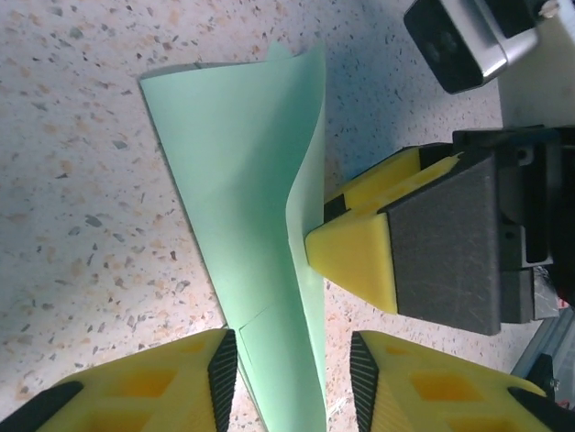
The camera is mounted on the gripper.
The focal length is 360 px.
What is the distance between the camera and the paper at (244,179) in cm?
15.0 cm
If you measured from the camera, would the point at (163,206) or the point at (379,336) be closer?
the point at (379,336)
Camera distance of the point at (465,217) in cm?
10.8 cm
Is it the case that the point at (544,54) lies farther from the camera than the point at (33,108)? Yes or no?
yes
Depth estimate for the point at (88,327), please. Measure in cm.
11.2 cm
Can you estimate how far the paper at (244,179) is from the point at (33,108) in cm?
7.5 cm
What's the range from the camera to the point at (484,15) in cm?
12.5 cm
